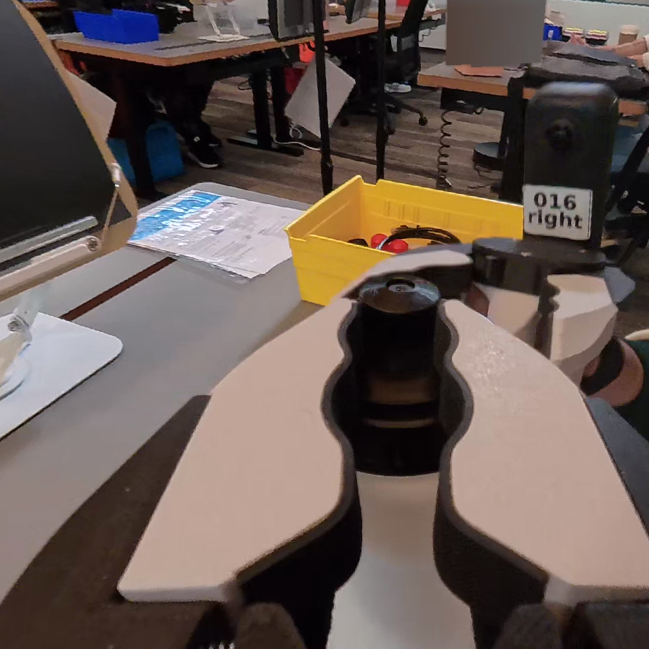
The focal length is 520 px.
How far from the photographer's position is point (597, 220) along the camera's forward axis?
267 millimetres

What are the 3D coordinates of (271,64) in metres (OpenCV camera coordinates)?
(-0.222, -1.372, 2.870)

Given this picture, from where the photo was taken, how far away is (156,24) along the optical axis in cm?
258.8

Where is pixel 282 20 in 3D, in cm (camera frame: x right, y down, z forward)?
(-7.4, -72.0, 128.9)

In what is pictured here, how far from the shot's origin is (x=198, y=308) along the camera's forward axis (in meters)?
0.681

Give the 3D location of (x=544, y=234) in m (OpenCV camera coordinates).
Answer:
(0.133, -0.053, 0.290)

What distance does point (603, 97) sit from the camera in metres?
0.235

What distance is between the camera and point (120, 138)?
111.93 inches

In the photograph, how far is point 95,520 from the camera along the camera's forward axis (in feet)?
0.253

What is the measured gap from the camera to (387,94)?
461.9 cm

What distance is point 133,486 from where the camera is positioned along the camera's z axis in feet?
0.269

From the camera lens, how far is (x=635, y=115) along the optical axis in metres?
1.505
